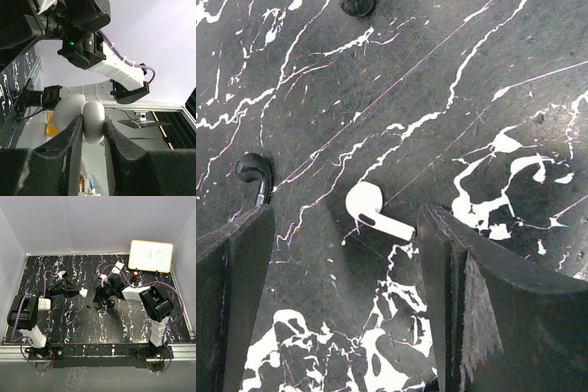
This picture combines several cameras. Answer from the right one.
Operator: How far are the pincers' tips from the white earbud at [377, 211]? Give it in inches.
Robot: 0.6
